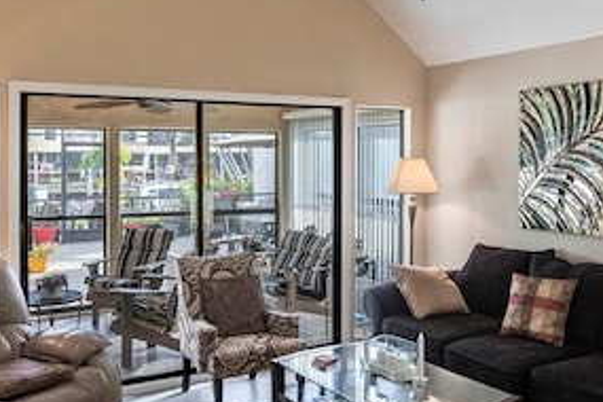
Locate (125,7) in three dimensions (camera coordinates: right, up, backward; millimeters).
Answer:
(-1266, 1398, -4824)

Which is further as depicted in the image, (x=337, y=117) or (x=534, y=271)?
(x=337, y=117)

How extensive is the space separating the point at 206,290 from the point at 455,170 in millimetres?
2590

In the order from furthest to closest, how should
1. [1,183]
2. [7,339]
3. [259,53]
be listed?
[259,53] → [1,183] → [7,339]

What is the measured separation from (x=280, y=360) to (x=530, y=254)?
6.91 ft

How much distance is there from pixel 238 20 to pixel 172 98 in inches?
32.6

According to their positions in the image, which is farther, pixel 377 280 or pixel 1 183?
pixel 377 280

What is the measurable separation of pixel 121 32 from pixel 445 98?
286 cm

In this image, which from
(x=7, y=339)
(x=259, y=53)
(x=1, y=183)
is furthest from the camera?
(x=259, y=53)

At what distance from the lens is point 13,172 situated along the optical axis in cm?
452

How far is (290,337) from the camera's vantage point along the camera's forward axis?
4.53 meters

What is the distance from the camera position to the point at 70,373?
3587mm

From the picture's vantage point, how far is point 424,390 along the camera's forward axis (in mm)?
3432

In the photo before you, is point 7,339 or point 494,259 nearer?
point 7,339

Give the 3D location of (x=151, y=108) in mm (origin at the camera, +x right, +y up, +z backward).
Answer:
(-1126, 692, -5033)

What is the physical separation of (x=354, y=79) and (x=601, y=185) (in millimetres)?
2226

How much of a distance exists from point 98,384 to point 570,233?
336 centimetres

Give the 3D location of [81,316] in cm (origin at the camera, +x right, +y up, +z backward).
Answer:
(-162, -85, -496)

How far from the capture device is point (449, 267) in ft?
19.6

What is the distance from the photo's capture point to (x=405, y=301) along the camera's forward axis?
16.4ft

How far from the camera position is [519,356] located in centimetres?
406

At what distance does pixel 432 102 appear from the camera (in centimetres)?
616

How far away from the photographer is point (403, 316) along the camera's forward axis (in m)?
4.96
